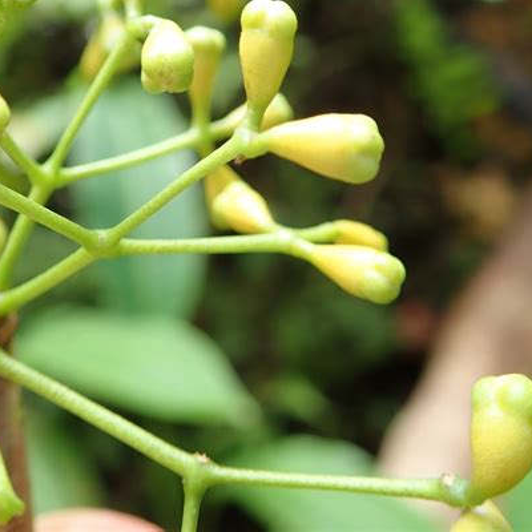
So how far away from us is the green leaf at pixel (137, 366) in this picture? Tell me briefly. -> Looking through the camera, the green leaf at pixel (137, 366) is about 30.2 centimetres away.
